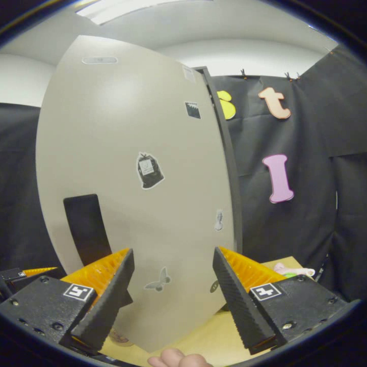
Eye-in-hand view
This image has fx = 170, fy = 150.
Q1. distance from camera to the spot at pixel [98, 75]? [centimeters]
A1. ~15 centimetres

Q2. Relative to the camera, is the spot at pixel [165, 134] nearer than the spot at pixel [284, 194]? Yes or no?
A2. yes

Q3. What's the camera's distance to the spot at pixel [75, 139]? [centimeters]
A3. ~13 centimetres

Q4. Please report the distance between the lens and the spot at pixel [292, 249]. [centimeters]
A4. ~72 centimetres

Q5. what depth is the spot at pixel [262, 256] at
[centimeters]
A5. ~76 centimetres

